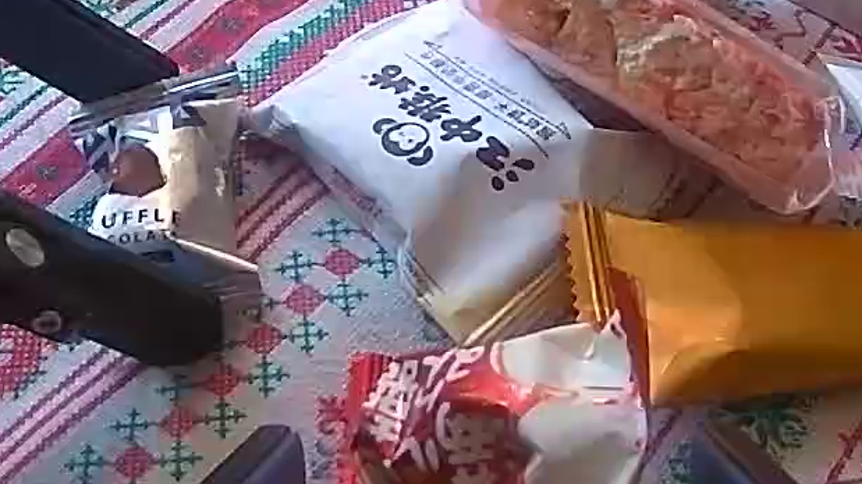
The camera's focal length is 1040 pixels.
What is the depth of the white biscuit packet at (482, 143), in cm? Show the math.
Actual size ≈ 4.6 cm
Opposite edges: (382, 240), (548, 81)
Size in the image = sqrt((548 - 382)^2 + (240 - 81)^2) = 230 px
Depth = focal length * actual size / size in the image = 1040 * 4.6 / 230 = 20.8 cm
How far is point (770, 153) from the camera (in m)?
0.191
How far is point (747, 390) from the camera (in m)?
0.181
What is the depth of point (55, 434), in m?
0.173
